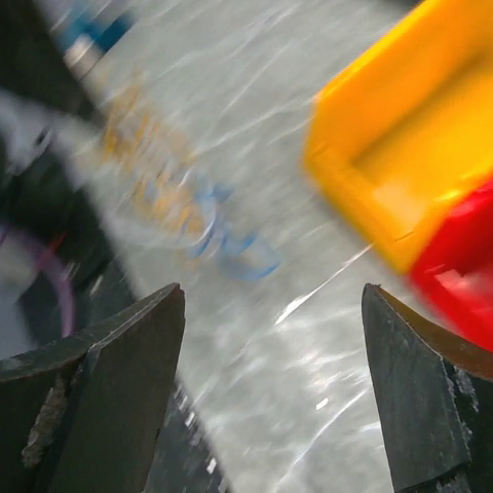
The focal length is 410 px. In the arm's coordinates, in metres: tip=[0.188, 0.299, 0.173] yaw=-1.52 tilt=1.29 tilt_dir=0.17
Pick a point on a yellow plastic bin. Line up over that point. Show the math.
Yellow plastic bin: pixel (469, 77)
Where the gripper would land: (366, 351)
Gap right in the picture ≈ 0.100 m
Gap up in the picture ≈ 0.207 m
Picture right, in the arm's axes = (cos(yaw), sin(yaw)) = (cos(-1.52), sin(-1.52)) = (0.051, -0.999)
Picture up, in the arm's axes = (-sin(yaw), cos(yaw)) = (0.999, 0.051)
Move = gap right · picture right + gap up · picture up = 0.100 · (0.051, -0.999) + 0.207 · (0.999, 0.051) = (0.212, -0.089) m
Goal = tip + move = (0.188, 0.299) + (0.212, -0.089) = (0.400, 0.210) m
Distance to move = √(0.212² + (-0.089)²) = 0.230 m
Already lined up (within 0.02 m)? 0.230 ≥ 0.02, so no
